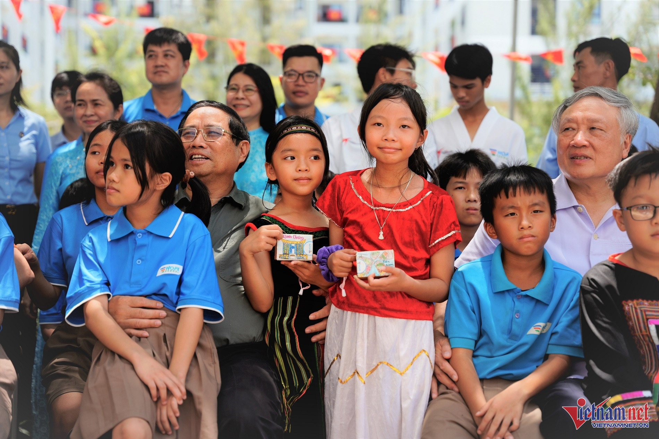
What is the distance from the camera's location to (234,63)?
18.2 metres

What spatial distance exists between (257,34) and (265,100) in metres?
15.6

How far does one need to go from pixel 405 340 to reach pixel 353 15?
22536 mm

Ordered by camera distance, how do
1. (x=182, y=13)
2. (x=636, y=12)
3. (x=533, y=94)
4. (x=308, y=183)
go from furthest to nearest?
(x=182, y=13), (x=533, y=94), (x=636, y=12), (x=308, y=183)

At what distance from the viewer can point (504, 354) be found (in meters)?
2.51

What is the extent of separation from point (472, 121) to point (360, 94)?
1448 centimetres

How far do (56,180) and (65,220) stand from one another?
105 cm

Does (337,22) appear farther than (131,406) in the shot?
Yes

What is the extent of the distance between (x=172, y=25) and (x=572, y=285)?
1700 centimetres

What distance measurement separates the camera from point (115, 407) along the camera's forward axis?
223cm

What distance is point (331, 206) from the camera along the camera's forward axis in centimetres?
275

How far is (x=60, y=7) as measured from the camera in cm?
633

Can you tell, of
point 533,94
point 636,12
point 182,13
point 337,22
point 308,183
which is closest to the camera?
point 308,183

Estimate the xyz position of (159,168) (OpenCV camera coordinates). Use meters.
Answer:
(-0.76, -0.23, 2.61)

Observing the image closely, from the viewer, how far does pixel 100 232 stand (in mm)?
2598

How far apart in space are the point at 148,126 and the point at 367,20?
17.6 meters

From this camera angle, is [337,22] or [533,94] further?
[337,22]

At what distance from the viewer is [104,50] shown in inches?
659

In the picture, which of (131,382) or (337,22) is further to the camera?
(337,22)

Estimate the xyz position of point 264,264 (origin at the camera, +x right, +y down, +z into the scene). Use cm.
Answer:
(-30, 21, 275)

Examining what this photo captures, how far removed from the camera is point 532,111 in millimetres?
14320

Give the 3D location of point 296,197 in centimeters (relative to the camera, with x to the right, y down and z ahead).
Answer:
(-16, -11, 292)

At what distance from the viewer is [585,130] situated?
2.89m
